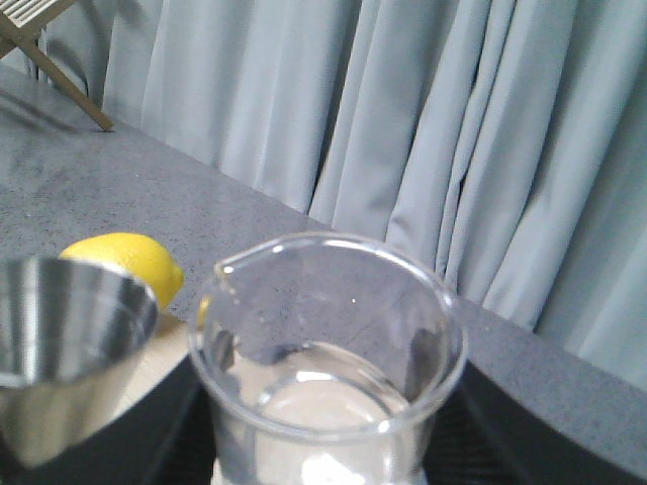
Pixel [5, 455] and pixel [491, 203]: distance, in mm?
Approx. 521 millimetres.
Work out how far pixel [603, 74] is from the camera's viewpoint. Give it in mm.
Approx. 475 millimetres.
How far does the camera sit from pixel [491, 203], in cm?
Approx. 55.8 centimetres.
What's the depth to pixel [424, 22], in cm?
Approx. 57.6 centimetres.
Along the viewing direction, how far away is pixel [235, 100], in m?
Approx. 0.772 metres.
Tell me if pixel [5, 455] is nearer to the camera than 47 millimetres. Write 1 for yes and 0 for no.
0
